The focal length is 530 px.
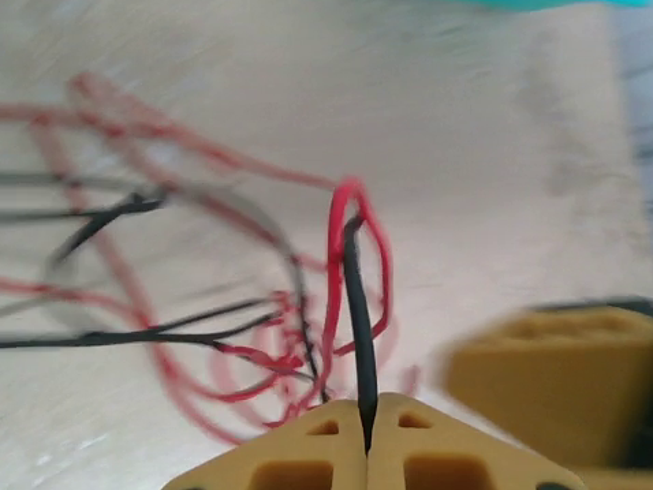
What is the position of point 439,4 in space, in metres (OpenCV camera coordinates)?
(0.089, -0.189, 0.407)

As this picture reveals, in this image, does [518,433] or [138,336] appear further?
[138,336]

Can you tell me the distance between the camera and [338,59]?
338 millimetres

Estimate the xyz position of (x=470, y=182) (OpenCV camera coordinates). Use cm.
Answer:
(11.3, -4.9, 41.0)

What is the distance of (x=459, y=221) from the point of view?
397 mm

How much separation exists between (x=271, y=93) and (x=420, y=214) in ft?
0.444

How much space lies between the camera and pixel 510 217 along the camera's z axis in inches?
17.28

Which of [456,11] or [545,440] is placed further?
[456,11]

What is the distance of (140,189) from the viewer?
0.839 feet

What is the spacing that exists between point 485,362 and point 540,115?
0.394m

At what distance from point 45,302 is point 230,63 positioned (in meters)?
0.152

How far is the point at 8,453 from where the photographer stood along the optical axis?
21.6 centimetres

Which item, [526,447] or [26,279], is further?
[26,279]

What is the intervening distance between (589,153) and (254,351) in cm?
43.2

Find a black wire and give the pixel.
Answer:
[361,299]

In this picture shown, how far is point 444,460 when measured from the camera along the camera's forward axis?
7.1 cm

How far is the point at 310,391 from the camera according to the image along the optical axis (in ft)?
0.995

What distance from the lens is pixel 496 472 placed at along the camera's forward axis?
0.216 ft
